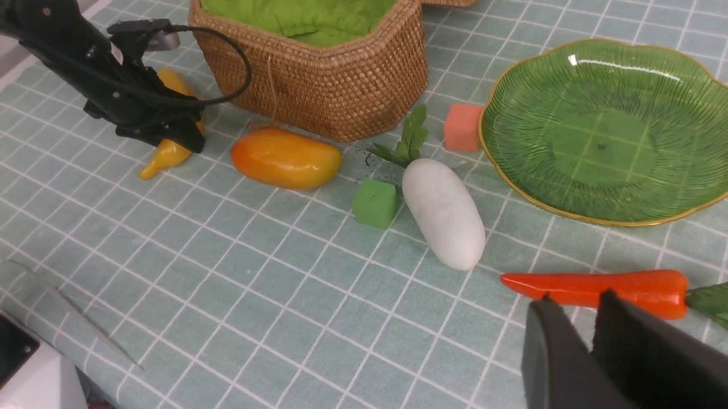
Input: Tracing a straight line with your finger from the carrot toward the small orange cube @ x=463, y=117, do you move right or left?
A. left
B. right
Output: A
Input: A sideways reach starts at the carrot and ends at the small orange cube @ x=463, y=117. Which image direction is that, left or right?
A. left
B. right
Output: A
Input: If someone viewed this photo upside down, would the small orange cube @ x=463, y=117 look lower than the white oblong radish to them?
A. yes
B. no
Output: A
Input: If a level laser beam moves upward across the image from its bottom, which of the carrot or the white oblong radish does it cross first?
A. the white oblong radish
B. the carrot
Output: B
